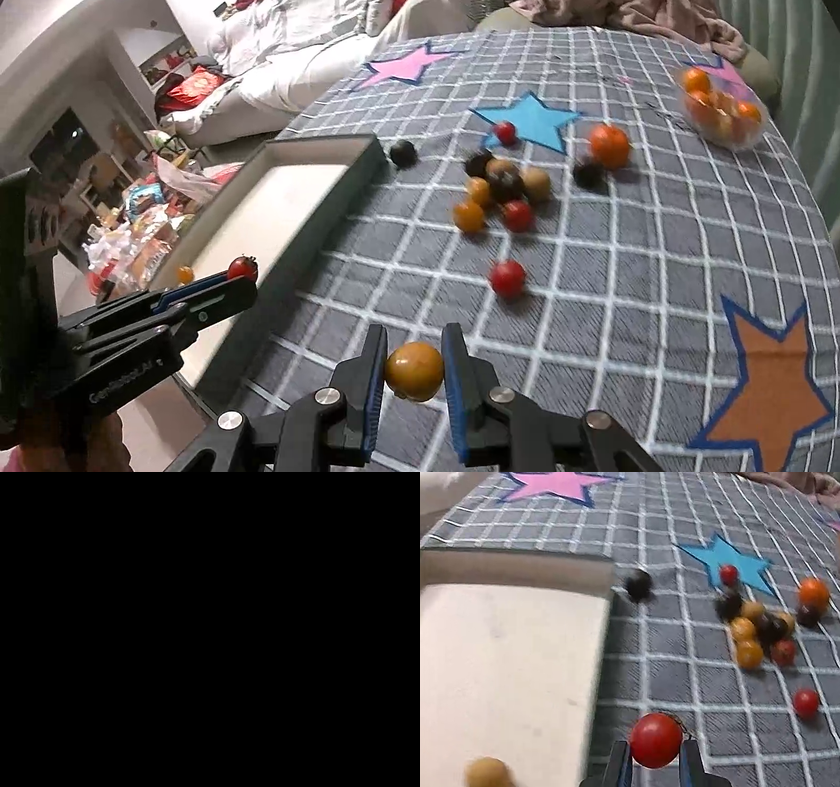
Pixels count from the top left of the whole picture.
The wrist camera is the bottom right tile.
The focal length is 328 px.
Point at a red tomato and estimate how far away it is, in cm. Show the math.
Position in the image: (655, 740)
Opposite edges: (643, 766), (667, 714)
Size in the image = √((667 − 643)² + (766 − 714)²) = 57 px
Physical size ≈ 2.2 cm
Depth = focal length × physical size / size in the image = 328 × 2.2 / 57 = 12.7 cm
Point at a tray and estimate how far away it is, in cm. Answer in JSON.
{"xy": [451, 558], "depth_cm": 26.5}
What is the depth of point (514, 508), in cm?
38.9
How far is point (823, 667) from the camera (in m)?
0.284
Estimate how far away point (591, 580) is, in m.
0.286
